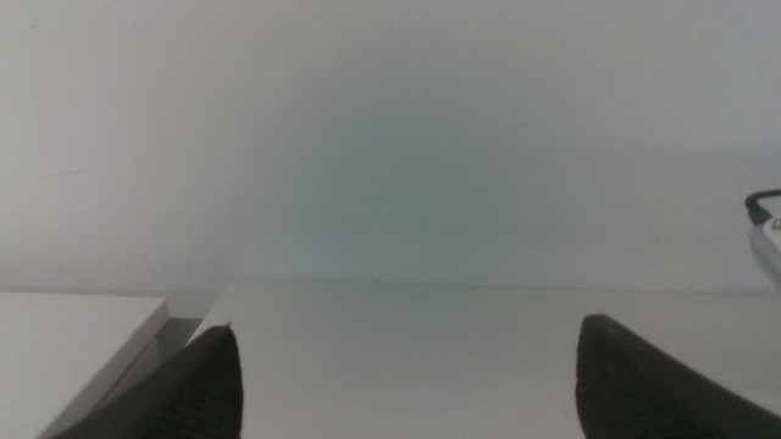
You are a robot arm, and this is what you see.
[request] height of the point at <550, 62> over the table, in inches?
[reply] 10.3
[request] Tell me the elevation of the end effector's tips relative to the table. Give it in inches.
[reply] 8.6
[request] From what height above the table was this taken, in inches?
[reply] 11.1
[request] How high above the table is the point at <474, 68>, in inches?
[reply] 10.0
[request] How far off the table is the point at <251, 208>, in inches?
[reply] 3.5
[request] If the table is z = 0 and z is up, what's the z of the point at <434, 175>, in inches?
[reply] 5.4
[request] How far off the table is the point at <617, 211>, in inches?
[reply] 3.9
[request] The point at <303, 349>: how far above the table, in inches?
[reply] 0.0
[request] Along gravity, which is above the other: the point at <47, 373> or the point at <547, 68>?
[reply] point at <547, 68>
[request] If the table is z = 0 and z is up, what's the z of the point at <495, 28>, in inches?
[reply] 11.5
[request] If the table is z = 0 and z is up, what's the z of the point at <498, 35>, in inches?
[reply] 11.3
